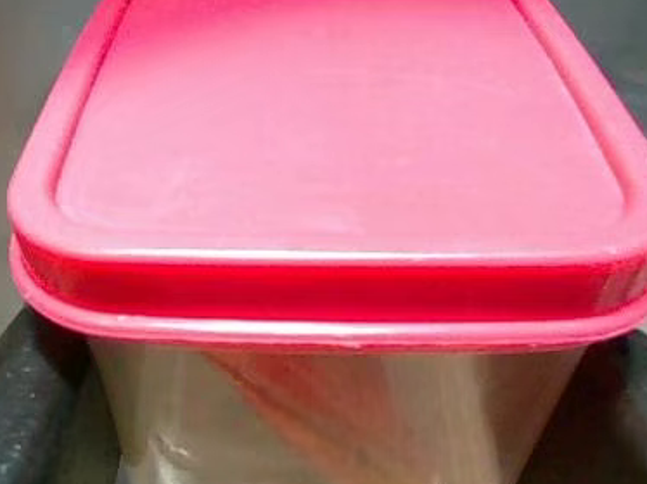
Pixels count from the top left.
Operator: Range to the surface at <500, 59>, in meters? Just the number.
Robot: 0.088
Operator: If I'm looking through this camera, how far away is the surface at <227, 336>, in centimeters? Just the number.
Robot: 6.1
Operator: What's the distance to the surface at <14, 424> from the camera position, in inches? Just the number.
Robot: 2.3
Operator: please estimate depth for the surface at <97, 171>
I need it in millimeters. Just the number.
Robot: 66
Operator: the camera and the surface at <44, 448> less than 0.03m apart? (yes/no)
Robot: No
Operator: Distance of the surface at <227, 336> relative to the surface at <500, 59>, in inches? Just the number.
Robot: 2.0
